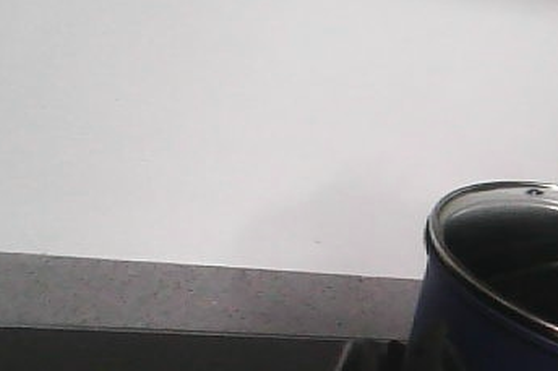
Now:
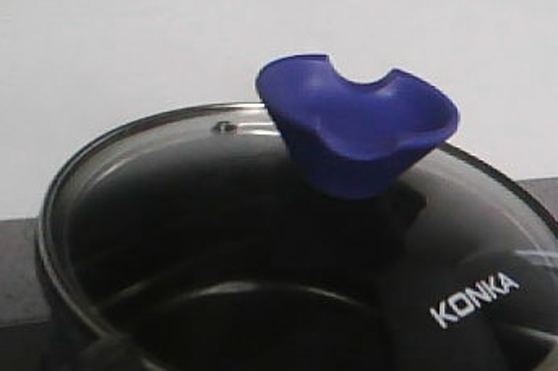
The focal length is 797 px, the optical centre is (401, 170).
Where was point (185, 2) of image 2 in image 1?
[483, 120]
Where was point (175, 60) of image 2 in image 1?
[469, 163]
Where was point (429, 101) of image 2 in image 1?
out of view
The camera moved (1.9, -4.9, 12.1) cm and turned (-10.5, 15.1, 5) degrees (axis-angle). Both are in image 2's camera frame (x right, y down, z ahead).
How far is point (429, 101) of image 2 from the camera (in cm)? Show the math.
Match in image 1: out of view, so can't triangulate
Depth ≈ 24.4 cm
